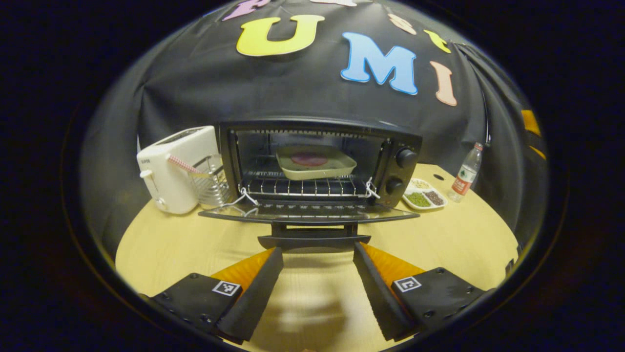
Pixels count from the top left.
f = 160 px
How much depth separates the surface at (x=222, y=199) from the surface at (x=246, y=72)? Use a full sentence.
In this image, the surface at (x=246, y=72) is behind the surface at (x=222, y=199) by roughly 8.7 cm.
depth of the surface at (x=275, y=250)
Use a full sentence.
The surface at (x=275, y=250) has a depth from the camera of 13.4 cm.
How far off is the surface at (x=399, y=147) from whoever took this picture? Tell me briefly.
The depth at the surface at (x=399, y=147) is 23.3 cm.
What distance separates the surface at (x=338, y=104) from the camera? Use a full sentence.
From where the picture was taken, the surface at (x=338, y=104) is about 50.1 cm away.
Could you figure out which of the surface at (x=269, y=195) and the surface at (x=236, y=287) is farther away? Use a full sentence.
Between the surface at (x=269, y=195) and the surface at (x=236, y=287), the more distant from the lens is the surface at (x=269, y=195).
